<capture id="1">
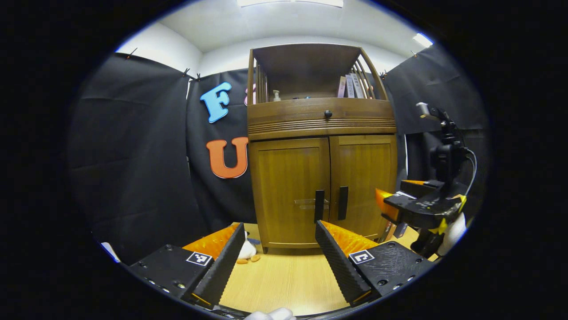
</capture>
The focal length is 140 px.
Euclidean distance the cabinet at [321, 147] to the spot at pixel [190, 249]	0.430 m.
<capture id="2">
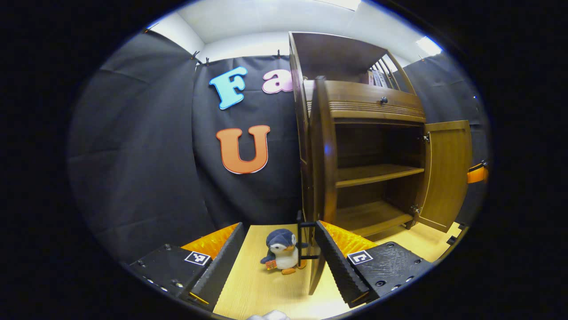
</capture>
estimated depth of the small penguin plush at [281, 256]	0.353 m.
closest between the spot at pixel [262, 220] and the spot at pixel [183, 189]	The spot at pixel [183, 189].
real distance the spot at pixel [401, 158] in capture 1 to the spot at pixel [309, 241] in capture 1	1.028 m.
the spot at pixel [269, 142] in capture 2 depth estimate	0.773 m.
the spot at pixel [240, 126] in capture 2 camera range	0.760 m.
